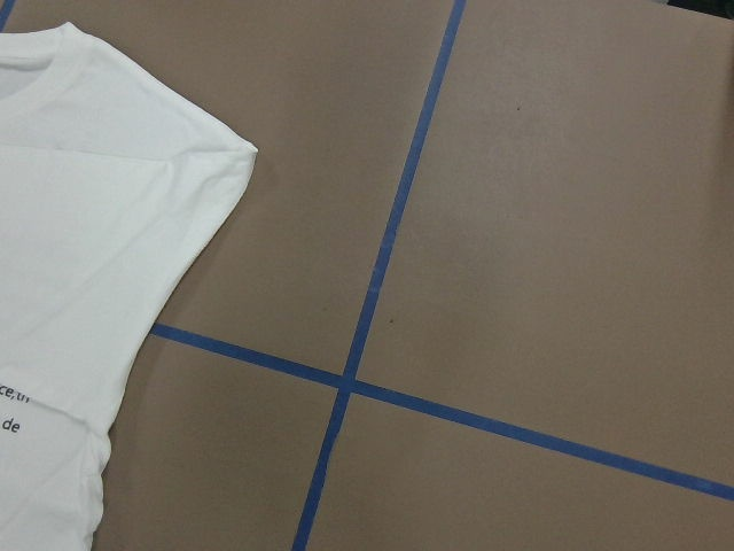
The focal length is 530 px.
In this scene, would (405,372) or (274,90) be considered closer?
(405,372)

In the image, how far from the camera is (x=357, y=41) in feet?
1.561

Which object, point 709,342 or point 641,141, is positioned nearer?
point 709,342

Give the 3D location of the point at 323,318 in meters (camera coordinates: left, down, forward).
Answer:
(0.036, 0.036, 0.426)

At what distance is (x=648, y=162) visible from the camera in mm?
449

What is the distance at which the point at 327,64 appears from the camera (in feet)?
1.547

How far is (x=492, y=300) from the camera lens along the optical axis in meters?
0.427

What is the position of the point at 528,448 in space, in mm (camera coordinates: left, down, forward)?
(-122, 133, 404)

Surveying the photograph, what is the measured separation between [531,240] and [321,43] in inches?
10.03

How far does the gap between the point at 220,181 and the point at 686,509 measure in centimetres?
44.4

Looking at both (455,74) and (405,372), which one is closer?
(405,372)

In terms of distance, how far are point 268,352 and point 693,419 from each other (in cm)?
33.3

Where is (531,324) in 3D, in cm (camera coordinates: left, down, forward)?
(-13.0, 4.0, 42.3)

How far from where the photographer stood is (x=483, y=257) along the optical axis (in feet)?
1.425

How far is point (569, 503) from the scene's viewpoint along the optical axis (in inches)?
15.58

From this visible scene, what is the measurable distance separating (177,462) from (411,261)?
24.0cm

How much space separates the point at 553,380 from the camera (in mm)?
414

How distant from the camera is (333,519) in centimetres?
39.5

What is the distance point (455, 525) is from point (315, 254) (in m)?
0.234

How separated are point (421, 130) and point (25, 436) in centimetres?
40.0

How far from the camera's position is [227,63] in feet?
1.553
